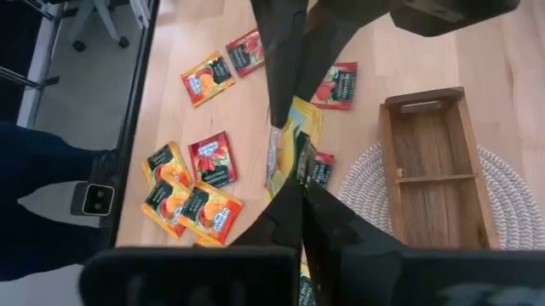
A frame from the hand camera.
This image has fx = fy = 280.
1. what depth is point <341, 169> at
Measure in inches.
13.4 in.
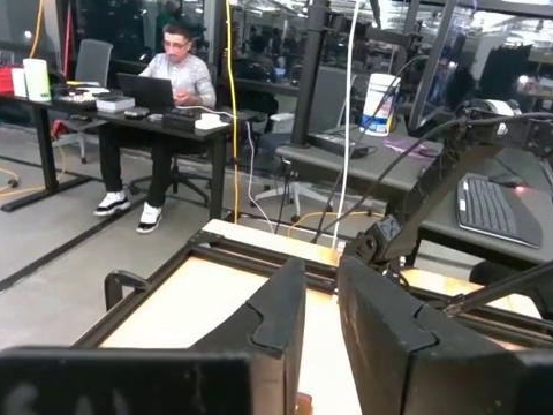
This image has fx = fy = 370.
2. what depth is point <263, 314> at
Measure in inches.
2.8 in.
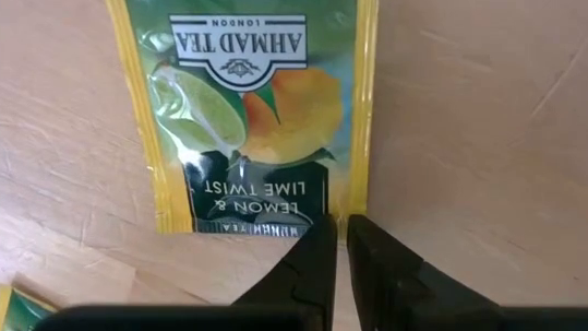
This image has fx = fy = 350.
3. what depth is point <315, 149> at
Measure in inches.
3.7 in.
